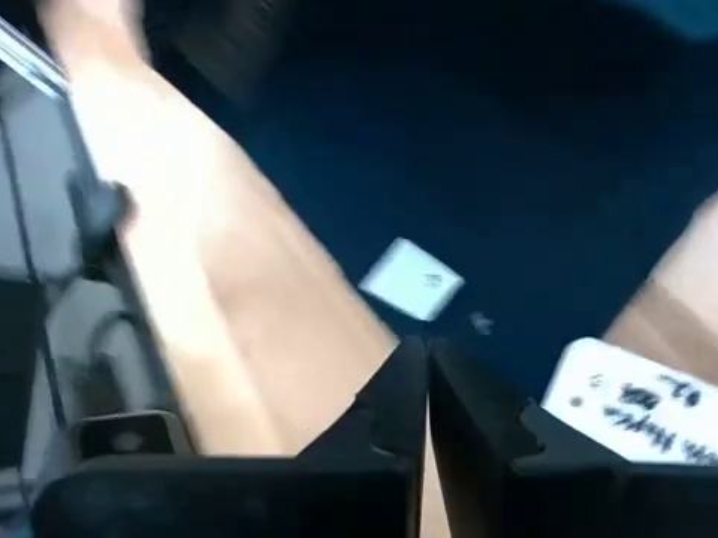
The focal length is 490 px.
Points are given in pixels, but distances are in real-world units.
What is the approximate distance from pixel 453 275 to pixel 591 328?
0.046 meters

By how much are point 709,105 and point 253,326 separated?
6.98 inches

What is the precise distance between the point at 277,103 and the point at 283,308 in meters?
0.095

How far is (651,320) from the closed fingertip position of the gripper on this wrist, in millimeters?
63

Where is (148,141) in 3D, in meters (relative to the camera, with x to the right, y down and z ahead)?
(-0.121, -0.074, 0.286)

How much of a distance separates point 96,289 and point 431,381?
26.7 cm

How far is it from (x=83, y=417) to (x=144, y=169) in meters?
0.146

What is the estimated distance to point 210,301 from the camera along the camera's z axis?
0.755 ft

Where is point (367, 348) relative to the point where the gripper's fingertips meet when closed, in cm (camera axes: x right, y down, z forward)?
(-1.3, 0.9, 6.6)

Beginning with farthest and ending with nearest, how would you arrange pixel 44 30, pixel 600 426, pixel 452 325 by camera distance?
pixel 44 30 > pixel 452 325 > pixel 600 426

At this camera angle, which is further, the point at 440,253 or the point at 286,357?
the point at 286,357

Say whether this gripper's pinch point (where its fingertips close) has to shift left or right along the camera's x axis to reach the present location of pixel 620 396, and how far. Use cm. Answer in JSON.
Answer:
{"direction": "right", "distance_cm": 5.3}

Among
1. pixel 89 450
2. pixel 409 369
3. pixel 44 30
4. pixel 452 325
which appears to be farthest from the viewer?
pixel 44 30

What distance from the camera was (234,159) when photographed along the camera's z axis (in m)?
0.237

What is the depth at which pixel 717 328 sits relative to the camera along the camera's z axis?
4.50 inches

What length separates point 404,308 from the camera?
168mm

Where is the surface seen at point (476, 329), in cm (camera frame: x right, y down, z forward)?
(3.7, 1.9, 15.1)

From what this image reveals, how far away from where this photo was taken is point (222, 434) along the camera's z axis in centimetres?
21.1

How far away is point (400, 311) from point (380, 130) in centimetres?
7.1

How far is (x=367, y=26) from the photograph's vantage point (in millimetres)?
199

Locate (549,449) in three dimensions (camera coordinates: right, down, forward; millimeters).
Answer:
(24, 22, 58)

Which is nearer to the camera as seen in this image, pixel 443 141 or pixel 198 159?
pixel 443 141

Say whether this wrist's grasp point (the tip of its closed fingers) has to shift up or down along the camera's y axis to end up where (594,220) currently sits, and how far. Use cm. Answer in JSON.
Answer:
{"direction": "up", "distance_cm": 3.3}

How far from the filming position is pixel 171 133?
0.273 meters

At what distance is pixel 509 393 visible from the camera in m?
0.075

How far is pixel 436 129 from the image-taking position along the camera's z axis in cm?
17.3
